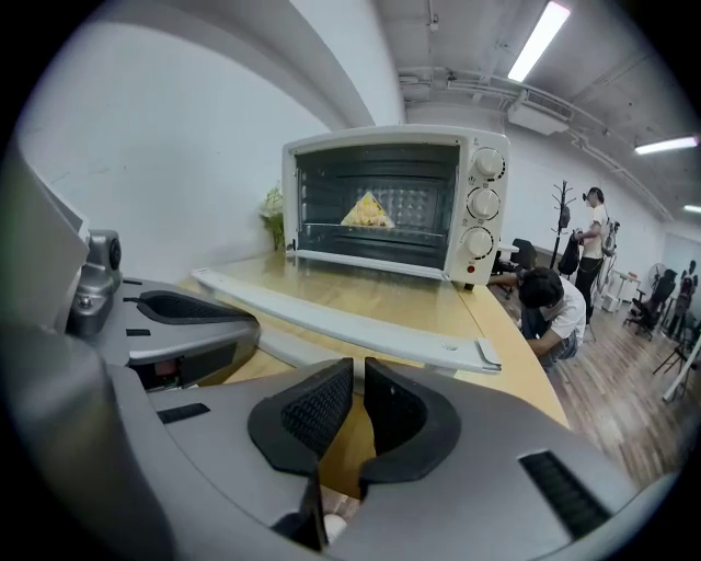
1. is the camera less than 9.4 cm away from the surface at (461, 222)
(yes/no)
No
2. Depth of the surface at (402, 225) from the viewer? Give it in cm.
29.2 cm
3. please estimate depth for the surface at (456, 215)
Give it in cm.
22.6 cm
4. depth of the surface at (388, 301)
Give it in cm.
23.1 cm
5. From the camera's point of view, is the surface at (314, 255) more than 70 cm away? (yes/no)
No
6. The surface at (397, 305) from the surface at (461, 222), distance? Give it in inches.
6.4 in
